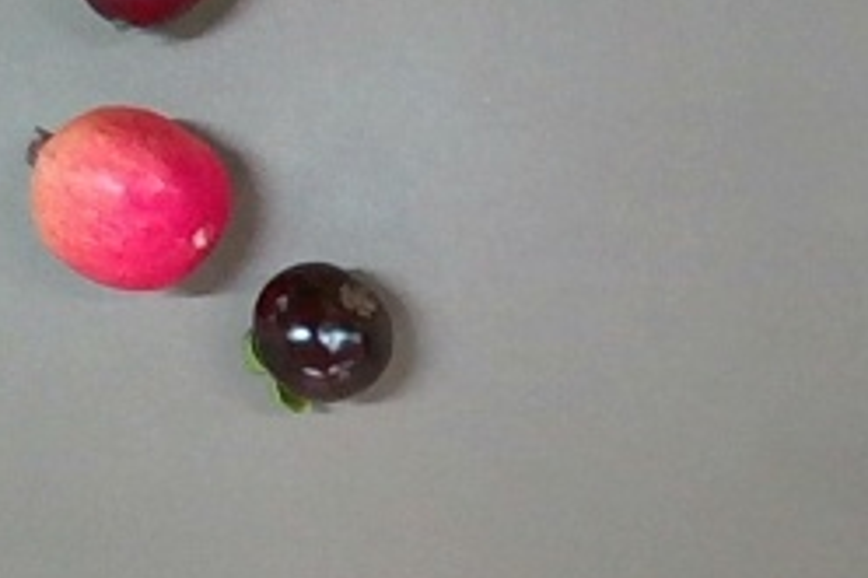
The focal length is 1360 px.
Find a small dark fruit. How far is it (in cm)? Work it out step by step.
Position in the image: (316, 341)
Opposite edges: (250, 336), (390, 336)
Span in the image = 390 - 250 = 140 px
Physical span ≈ 5.9 cm
Distance = focal length * physical span / span in the image = 1360 * 5.9 / 140 = 57.3 cm
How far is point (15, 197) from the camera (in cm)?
62.2
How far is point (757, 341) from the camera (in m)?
0.611
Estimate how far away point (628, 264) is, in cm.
61.0
